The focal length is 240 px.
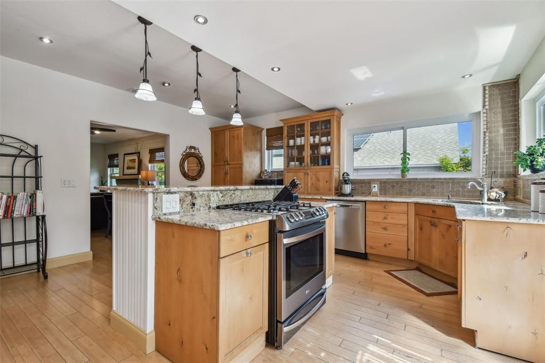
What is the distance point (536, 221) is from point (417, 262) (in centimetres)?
190

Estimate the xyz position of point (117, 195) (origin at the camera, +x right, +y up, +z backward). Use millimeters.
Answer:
(-1163, -102, -1771)

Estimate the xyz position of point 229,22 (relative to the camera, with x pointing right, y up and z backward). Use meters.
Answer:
(-0.35, 1.28, -1.90)

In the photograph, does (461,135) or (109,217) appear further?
(109,217)

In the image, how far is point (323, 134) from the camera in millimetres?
4215

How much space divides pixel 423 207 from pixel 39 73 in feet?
17.1

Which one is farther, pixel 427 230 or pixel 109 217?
pixel 109 217

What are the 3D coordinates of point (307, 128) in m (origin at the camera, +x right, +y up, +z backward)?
(0.64, 0.97, -4.31)

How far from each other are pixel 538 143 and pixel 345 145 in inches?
95.6

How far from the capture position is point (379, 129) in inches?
159

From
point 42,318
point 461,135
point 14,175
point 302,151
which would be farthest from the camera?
point 302,151

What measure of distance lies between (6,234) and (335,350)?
12.7 feet

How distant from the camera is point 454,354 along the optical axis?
1551 millimetres

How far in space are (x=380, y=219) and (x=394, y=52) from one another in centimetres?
206

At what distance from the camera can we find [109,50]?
2.64m

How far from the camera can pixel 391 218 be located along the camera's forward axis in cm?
322

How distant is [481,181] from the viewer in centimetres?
310

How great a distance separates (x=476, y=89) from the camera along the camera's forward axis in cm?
320

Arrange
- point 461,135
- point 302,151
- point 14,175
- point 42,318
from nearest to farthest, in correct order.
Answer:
1. point 42,318
2. point 14,175
3. point 461,135
4. point 302,151

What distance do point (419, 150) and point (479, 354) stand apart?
9.39 ft

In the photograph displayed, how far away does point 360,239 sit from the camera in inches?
136

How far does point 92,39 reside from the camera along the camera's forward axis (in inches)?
96.0
